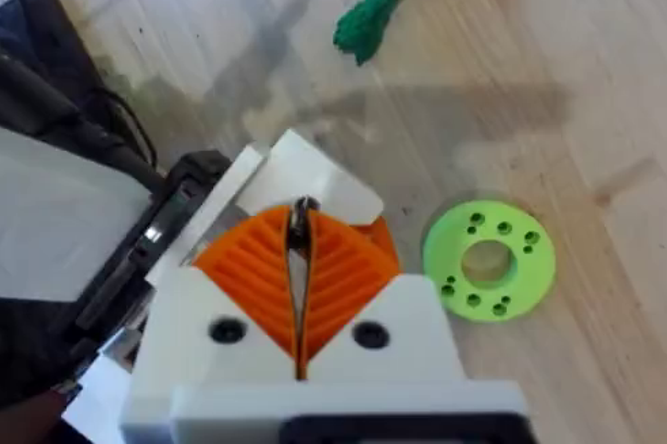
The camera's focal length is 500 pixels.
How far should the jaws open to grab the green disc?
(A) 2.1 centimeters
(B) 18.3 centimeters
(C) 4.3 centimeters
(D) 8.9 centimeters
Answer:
D
